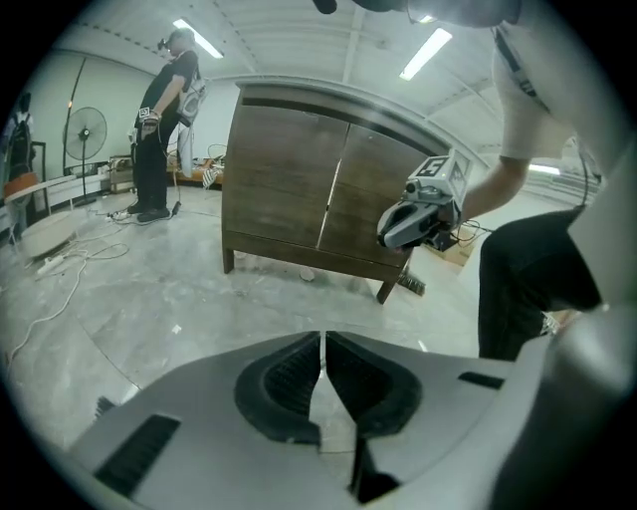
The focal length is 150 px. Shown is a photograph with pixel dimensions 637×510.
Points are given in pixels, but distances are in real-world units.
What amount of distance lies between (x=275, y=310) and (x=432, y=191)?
56.6 centimetres

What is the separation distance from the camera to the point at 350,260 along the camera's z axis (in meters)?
0.603

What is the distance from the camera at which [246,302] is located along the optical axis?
520 mm

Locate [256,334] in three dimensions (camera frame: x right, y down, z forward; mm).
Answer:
(-197, 245, 416)

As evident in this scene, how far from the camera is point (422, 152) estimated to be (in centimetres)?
41.4

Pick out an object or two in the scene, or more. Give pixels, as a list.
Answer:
- person [165, 121]

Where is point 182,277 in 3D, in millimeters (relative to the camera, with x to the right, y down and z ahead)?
(-588, 94, 510)

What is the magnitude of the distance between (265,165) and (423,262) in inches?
74.91

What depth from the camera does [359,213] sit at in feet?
1.715

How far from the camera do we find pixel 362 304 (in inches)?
26.82

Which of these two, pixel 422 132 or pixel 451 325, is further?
pixel 451 325

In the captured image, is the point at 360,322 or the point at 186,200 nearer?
the point at 360,322

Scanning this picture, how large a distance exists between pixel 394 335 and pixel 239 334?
578mm

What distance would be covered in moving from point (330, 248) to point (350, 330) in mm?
322

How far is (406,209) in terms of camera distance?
0.768 feet

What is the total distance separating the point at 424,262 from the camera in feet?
5.350

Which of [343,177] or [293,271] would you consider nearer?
[343,177]

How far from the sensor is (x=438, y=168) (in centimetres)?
19.2
